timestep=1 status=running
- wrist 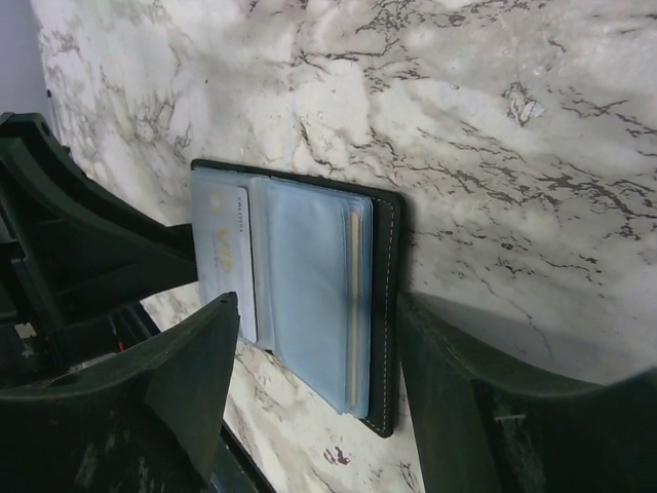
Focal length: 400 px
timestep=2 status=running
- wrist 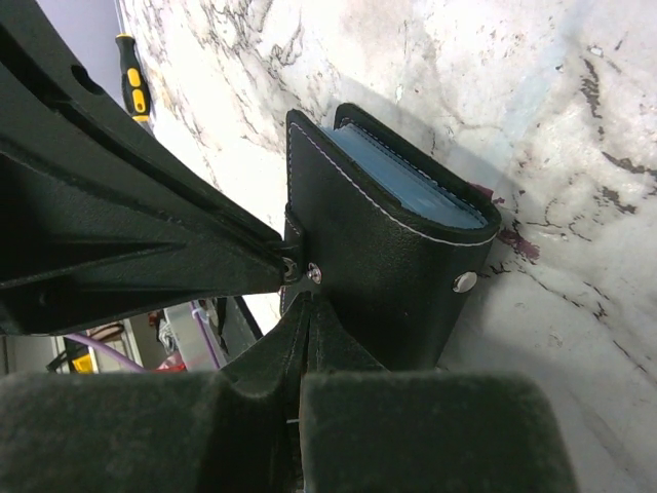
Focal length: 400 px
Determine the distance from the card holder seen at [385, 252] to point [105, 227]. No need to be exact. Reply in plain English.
roughly 77 mm
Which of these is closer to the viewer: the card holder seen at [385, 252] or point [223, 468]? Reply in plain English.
point [223, 468]
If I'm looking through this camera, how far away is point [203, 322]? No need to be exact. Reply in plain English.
Somewhere near 506 mm.
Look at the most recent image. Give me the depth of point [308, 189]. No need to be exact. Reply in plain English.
I'd say 132 mm.
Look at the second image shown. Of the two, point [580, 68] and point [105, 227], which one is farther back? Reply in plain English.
Farther: point [105, 227]
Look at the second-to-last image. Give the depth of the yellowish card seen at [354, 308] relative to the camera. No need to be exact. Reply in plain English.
Roughly 155 mm from the viewpoint.
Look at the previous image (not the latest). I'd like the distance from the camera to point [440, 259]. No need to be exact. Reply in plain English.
I'd estimate 136 mm.
